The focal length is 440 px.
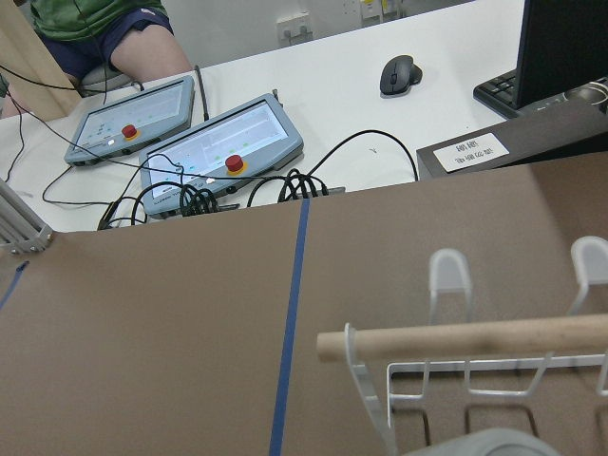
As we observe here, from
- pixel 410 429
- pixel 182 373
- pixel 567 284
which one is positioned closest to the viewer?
pixel 410 429

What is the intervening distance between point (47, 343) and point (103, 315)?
0.07 m

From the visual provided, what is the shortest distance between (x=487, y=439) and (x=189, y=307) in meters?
0.36

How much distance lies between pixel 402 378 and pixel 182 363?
0.684 feet

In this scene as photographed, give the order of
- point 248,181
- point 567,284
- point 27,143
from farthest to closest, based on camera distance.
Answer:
1. point 27,143
2. point 248,181
3. point 567,284

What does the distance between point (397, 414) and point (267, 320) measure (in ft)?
0.50

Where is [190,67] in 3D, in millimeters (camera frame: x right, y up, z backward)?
(-349, 483, -1337)

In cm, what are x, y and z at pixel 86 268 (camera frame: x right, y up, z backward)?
(-27.9, -5.4, -56.2)

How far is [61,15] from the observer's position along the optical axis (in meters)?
1.34

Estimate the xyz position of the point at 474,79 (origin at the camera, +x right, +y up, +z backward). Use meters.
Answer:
(0.303, 0.264, -0.787)

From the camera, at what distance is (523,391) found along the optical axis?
32.1 centimetres

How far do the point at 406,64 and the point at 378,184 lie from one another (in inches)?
11.53

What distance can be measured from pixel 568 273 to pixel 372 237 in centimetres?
18.0

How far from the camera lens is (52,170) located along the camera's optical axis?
3.312ft

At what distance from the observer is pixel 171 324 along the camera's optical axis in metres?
0.46

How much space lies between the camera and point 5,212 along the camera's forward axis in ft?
1.82

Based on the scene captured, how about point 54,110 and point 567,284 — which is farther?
point 54,110

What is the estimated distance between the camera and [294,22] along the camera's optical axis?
2231 mm

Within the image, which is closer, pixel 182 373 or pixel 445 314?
pixel 445 314

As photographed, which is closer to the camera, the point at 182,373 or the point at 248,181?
the point at 182,373

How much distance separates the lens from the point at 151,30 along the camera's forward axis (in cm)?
133.8

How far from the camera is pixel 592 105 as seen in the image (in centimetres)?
56.0

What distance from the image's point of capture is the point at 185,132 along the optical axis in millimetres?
883
